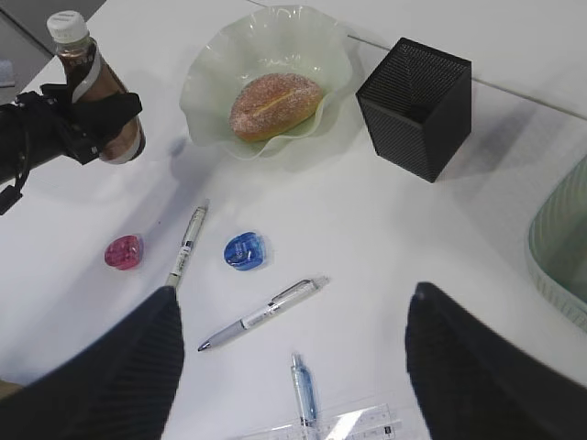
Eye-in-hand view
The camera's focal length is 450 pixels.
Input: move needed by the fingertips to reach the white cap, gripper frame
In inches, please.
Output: 7.7 inches left, then 2.0 inches up, then 13.5 inches forward.
